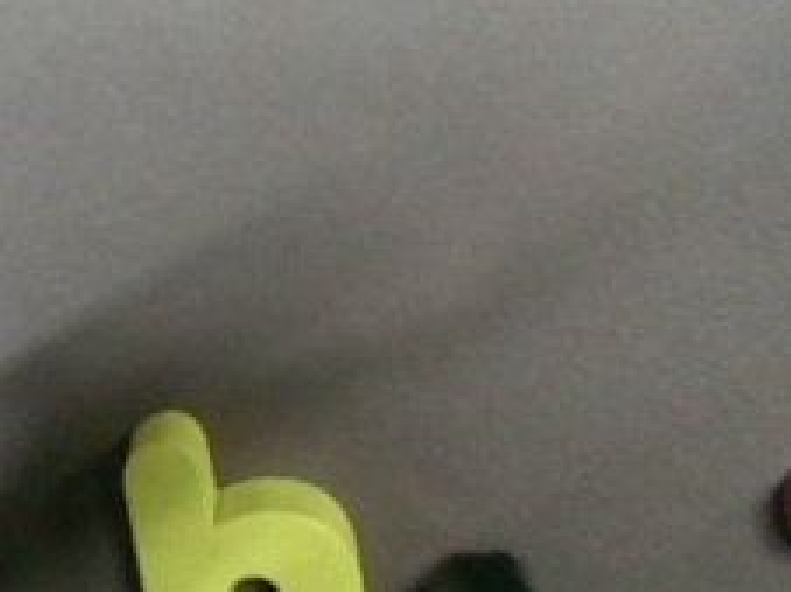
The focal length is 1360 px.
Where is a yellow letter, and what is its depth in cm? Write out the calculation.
Pixel: (204, 541)
Edge pixels: (140, 583), (354, 547)
Size in pixels = sqrt((354 - 140)**2 + (583 - 547)**2) = 217 px
Physical size ~ 2.3 cm
Depth = focal length * physical size / size in pixels = 1360 * 2.3 / 217 = 14.4 cm
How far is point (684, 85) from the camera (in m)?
0.142
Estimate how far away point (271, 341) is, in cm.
14.8
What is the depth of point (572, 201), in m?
0.145
